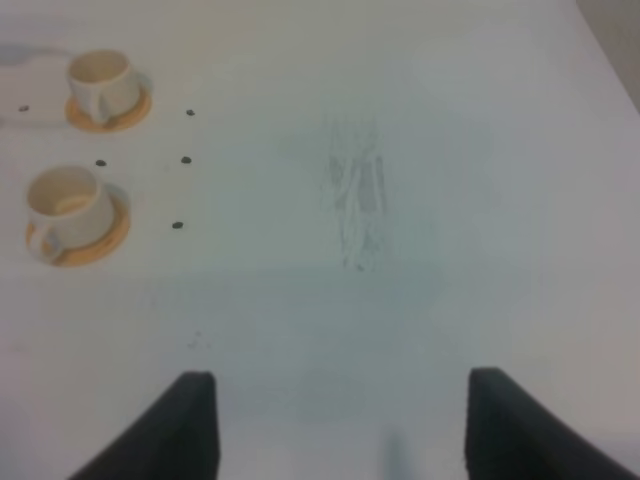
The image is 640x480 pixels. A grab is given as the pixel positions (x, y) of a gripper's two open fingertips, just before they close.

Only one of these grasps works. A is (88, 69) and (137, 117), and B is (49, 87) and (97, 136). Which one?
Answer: A

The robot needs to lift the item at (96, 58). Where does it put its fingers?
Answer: [[62, 105], [153, 83]]

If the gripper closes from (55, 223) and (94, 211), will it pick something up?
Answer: No

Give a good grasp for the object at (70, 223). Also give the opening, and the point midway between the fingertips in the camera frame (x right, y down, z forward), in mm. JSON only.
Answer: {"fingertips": [[22, 238], [126, 198]], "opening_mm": 76, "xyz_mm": [-176, -19, 441]}

